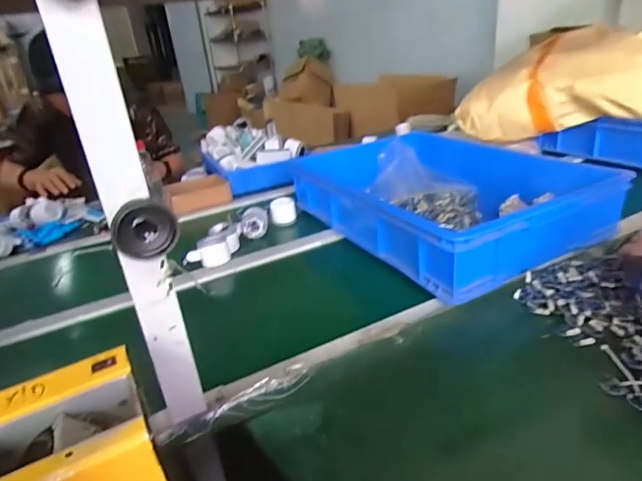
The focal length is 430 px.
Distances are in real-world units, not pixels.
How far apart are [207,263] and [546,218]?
609 millimetres

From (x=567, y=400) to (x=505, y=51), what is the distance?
2090 millimetres

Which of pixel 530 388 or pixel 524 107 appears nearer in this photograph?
pixel 530 388

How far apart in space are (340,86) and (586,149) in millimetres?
1731

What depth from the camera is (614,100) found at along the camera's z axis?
1012 mm

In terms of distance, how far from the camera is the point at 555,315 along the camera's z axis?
1.995ft

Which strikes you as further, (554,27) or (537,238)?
(554,27)

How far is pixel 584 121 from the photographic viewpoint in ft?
3.747

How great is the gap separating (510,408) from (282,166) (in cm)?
78.3

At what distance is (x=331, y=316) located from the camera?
3.021ft

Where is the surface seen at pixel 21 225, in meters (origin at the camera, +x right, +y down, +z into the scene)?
(-0.769, -0.039, 1.095)

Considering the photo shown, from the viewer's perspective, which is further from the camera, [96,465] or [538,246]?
[538,246]

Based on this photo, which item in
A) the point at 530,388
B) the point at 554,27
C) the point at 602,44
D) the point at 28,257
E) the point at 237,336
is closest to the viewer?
the point at 530,388

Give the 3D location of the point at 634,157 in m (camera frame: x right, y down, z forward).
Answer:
(0.779, -0.207, 1.059)

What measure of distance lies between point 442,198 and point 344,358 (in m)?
0.481

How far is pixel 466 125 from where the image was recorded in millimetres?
1215

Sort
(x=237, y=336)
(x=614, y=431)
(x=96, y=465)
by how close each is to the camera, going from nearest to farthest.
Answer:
(x=96, y=465) < (x=614, y=431) < (x=237, y=336)

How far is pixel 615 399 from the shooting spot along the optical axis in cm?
48.0

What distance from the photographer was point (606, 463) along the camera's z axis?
1.487ft

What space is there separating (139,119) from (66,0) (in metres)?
1.217

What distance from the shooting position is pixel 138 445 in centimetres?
31.1

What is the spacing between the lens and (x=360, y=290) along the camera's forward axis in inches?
38.32

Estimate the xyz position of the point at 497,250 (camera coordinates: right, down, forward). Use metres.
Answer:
(0.268, 0.016, 0.644)
